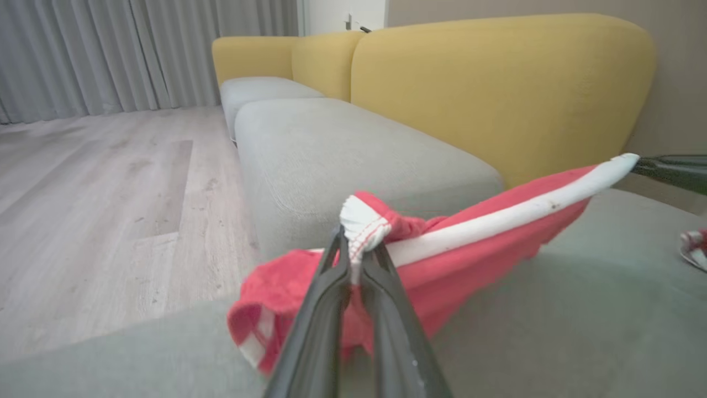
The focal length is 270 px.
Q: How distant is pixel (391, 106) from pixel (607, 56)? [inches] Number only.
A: 27.9
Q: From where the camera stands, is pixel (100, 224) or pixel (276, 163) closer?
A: pixel (276, 163)
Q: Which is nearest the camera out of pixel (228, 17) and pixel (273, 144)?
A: pixel (273, 144)
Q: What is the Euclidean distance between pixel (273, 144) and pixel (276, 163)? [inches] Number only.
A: 5.2
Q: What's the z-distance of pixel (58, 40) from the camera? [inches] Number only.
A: 87.8
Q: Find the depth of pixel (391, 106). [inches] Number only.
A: 43.8
